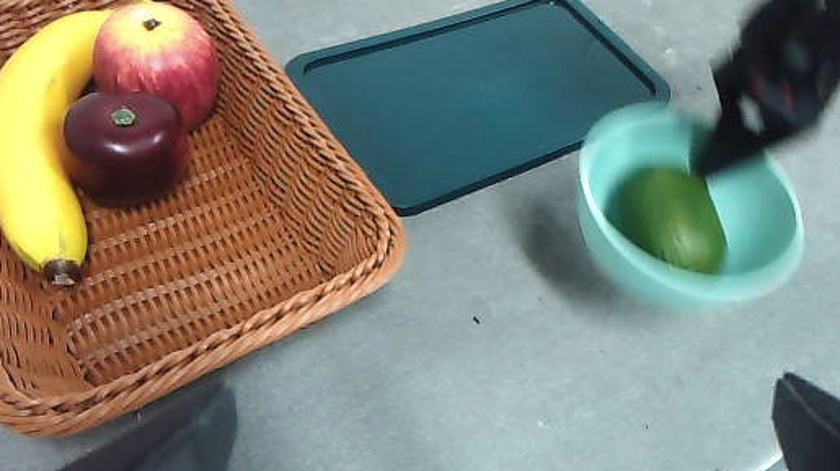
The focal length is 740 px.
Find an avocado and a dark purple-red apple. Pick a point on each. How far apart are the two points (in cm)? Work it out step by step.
Avocado: pixel (672, 215), depth ≈ 41.0 cm
Dark purple-red apple: pixel (126, 137), depth ≈ 38.7 cm
Offset across the image ≈ 29.2 cm
Depth offset = 41.0 − 38.7 = 2.3 cm
Straight-line distance = √(offset across the image² + depth offset²) = √(29.2² + 2.3²) = 29.3 cm
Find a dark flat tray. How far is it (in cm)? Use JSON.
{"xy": [478, 88], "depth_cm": 55.4}
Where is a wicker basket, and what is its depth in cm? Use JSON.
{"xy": [250, 253], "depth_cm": 42.3}
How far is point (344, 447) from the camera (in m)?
0.37
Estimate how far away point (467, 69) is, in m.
0.57
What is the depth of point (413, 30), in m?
0.58
